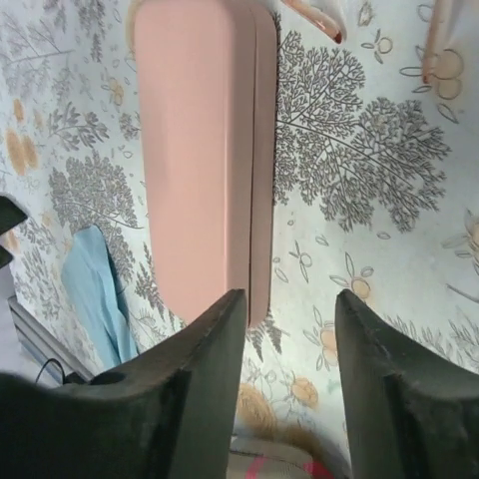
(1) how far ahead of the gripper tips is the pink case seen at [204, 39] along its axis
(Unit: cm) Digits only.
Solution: 9.4
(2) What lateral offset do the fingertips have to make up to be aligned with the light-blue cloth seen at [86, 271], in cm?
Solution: 18.6 left
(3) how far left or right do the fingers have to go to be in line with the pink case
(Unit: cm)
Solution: 3.5 left
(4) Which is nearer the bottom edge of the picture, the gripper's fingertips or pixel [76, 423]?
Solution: pixel [76, 423]
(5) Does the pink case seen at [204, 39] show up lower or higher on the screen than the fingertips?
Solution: higher
